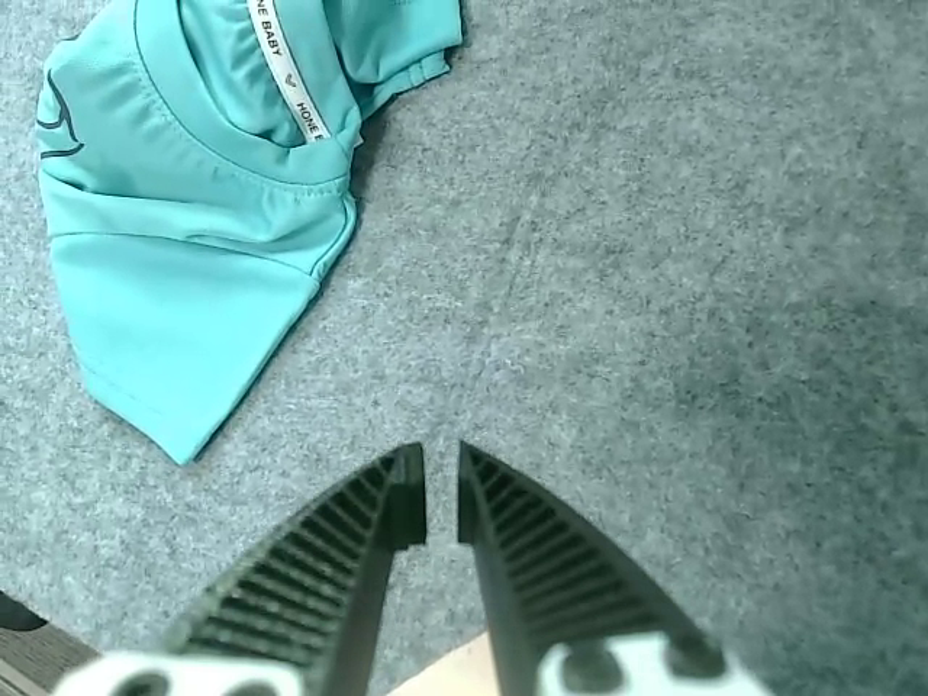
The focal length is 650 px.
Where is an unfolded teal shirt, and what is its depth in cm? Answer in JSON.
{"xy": [189, 219], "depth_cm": 29.5}
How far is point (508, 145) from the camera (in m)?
0.283
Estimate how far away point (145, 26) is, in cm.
26.0
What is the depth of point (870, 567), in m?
0.226
